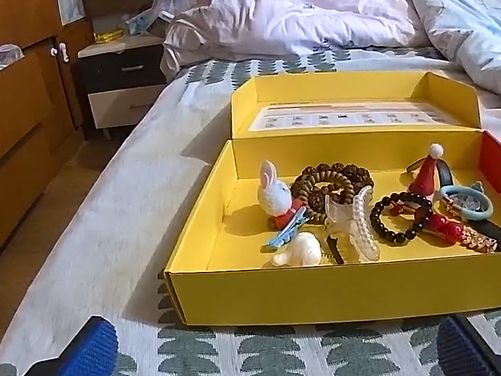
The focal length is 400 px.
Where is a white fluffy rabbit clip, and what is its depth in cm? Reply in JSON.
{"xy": [276, 200], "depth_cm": 37.6}
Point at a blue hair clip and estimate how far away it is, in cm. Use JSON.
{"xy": [468, 202], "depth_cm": 38.1}
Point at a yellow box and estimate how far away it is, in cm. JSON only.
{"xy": [222, 279], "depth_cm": 27.2}
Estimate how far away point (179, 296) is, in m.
0.285
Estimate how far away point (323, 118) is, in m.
0.540
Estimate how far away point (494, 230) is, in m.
0.336
